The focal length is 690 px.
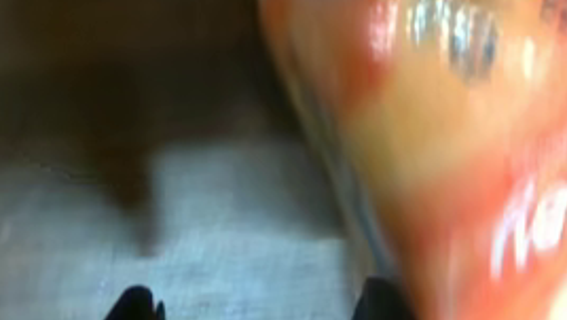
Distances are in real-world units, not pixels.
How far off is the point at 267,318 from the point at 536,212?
4.6cm

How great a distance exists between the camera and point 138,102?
97mm

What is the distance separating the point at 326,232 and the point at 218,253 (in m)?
0.017

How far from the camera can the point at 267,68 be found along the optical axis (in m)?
0.097

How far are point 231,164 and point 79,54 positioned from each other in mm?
28

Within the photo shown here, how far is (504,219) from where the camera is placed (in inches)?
3.86

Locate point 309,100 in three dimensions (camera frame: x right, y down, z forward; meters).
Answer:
(0.003, -0.008, 0.097)

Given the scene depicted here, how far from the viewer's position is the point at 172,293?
112 mm

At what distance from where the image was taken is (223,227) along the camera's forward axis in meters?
0.108

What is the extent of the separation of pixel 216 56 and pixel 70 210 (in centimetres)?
3.3

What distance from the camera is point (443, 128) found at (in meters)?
0.092

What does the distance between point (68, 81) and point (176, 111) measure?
16 millimetres

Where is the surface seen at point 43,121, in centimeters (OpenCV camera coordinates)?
(-3.4, -0.5, 9.6)

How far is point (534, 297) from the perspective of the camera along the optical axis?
0.343 ft

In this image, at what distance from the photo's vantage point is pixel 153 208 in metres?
0.105

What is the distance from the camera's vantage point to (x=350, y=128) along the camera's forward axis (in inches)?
3.69

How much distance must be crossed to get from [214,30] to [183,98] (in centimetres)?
1.1

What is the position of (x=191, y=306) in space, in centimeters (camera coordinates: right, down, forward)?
(-1.5, 2.3, 11.4)
